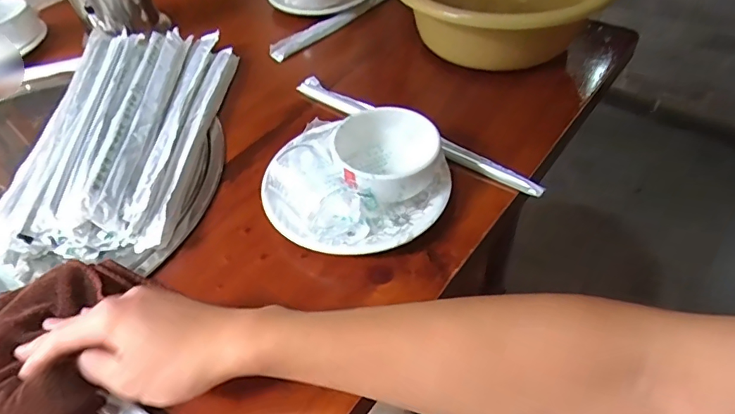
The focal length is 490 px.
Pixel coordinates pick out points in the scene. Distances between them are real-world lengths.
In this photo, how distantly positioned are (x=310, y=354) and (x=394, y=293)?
0.368ft

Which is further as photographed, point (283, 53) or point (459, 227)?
point (283, 53)

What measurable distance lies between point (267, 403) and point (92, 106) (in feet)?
1.175

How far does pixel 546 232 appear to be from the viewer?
4.395 ft

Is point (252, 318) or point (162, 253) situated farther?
point (162, 253)

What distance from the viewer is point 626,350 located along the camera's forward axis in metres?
0.251

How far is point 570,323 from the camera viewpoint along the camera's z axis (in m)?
0.263

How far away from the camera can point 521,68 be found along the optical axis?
553 mm

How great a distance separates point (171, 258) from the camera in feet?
1.369

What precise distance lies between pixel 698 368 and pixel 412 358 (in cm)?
14.1

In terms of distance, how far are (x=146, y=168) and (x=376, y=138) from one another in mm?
214

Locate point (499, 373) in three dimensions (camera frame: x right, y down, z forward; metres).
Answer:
(0.073, 0.092, 0.270)

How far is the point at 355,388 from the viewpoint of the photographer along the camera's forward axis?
0.291 m

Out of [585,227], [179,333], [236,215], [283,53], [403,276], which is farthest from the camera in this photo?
[585,227]

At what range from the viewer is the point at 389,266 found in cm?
39.7

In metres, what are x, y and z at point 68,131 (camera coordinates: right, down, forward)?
(-0.290, -0.073, 0.474)

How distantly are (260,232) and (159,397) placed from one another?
0.161 m

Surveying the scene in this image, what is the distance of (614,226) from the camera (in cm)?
138.8

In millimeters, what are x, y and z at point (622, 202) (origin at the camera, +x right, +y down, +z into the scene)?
(727, -13, 1392)

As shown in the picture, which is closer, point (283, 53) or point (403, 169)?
point (403, 169)

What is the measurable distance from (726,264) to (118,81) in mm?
1490

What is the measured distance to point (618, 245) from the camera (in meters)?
1.365

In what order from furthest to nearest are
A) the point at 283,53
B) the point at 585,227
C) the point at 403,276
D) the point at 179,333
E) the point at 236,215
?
the point at 585,227, the point at 283,53, the point at 236,215, the point at 403,276, the point at 179,333
